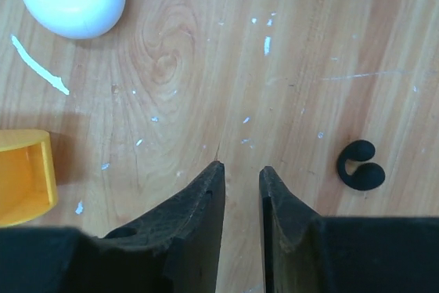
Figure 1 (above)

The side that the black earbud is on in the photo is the right.
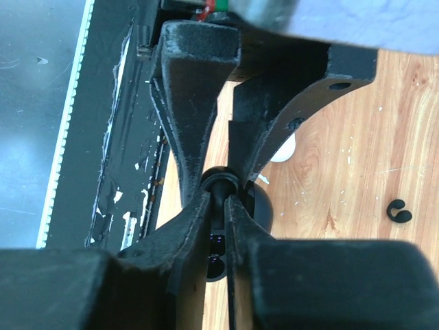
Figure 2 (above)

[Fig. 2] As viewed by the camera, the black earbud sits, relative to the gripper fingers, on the right.
